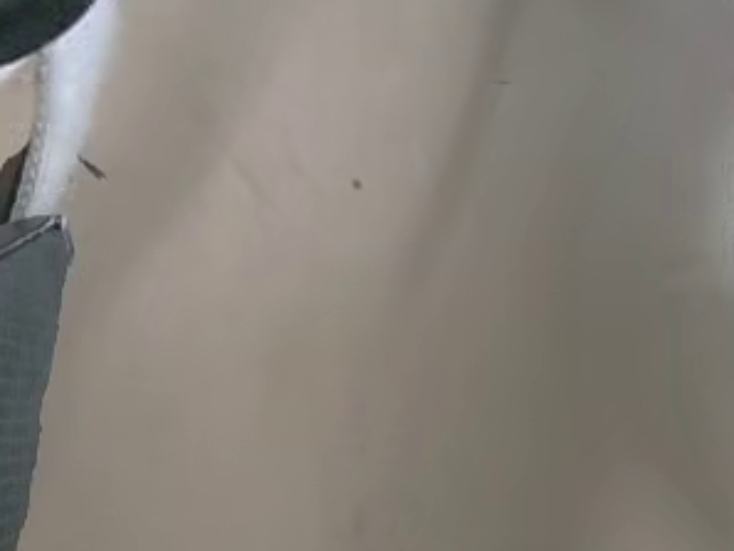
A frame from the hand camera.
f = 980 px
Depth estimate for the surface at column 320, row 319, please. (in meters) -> about 0.163 meters
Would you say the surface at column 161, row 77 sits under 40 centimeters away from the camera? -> yep
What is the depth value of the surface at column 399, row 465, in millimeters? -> about 159 millimeters
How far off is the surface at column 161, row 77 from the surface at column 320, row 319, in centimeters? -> about 5.0 centimeters
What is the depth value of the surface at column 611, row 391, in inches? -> about 7.6 inches
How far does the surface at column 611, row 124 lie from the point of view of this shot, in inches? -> about 9.2 inches
